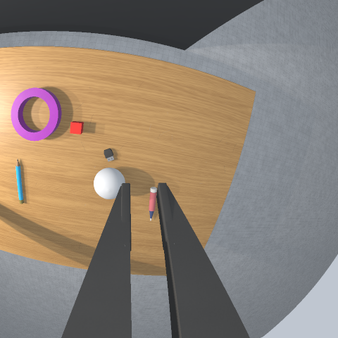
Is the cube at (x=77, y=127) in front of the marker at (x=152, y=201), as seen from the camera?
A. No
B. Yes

B. Yes

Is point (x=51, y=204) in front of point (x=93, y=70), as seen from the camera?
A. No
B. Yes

A. No

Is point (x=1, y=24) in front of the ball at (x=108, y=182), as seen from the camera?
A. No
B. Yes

A. No

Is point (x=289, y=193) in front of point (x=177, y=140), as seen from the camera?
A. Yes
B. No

B. No

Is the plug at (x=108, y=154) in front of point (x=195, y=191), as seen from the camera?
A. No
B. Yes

B. Yes

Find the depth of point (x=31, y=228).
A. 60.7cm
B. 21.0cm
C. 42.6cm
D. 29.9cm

C. 42.6cm

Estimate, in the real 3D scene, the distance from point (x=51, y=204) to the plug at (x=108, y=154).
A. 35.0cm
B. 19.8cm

B. 19.8cm

